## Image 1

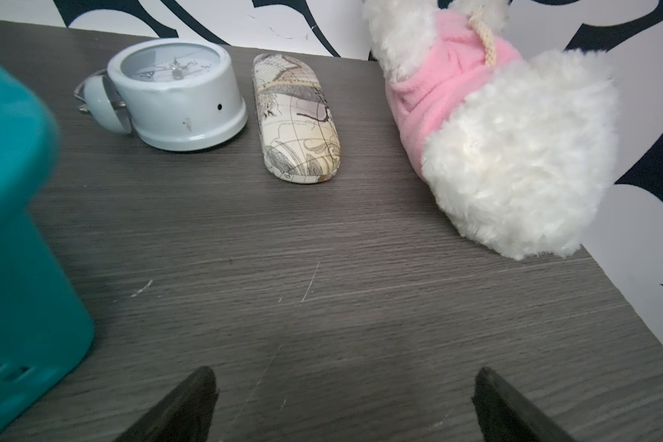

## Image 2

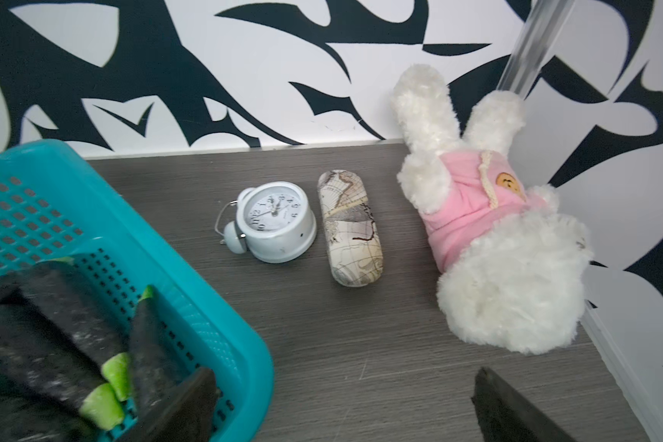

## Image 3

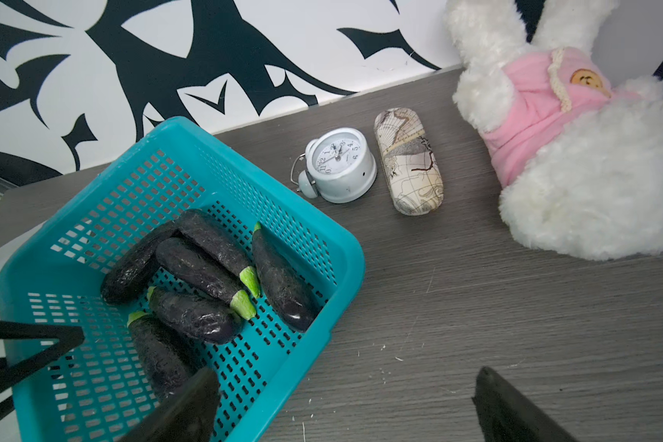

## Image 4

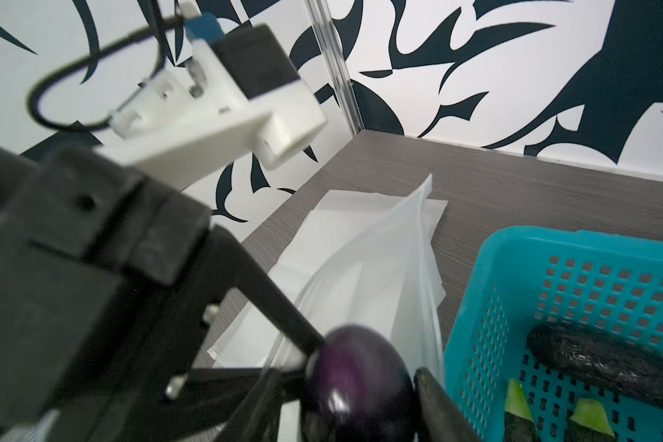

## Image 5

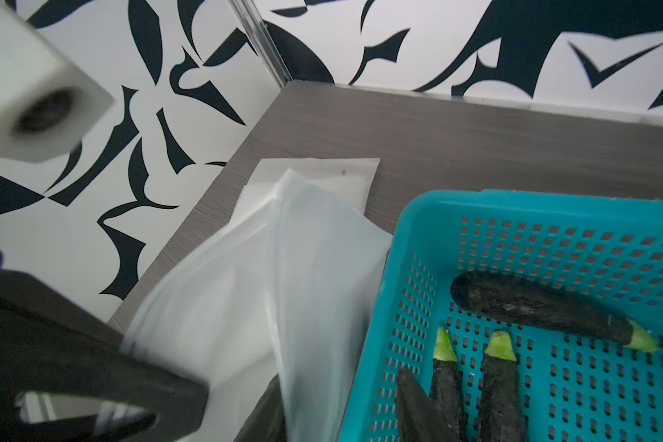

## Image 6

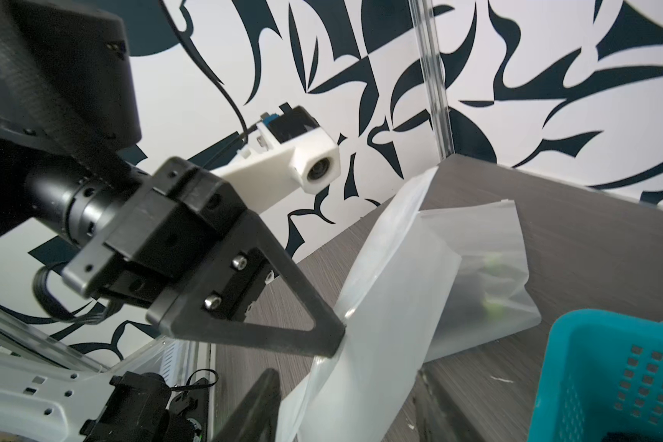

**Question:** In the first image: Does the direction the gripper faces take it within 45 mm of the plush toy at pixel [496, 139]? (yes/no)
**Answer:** no

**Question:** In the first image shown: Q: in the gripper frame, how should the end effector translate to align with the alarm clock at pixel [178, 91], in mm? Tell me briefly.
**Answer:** Roughly 119 mm to the left and 89 mm up.

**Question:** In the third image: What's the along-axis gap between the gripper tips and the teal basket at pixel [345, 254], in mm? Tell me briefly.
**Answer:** It's 109 mm.

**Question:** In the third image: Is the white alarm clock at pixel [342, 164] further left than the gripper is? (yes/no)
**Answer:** yes

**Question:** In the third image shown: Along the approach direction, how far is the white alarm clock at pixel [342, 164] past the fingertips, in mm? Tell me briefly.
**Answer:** Looks like 264 mm.

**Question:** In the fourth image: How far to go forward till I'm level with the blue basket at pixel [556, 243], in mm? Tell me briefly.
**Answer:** The blue basket at pixel [556, 243] is 121 mm ahead.

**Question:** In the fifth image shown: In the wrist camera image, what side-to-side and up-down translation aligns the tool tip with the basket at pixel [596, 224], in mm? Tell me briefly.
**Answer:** Jog 171 mm to the right and 11 mm up.

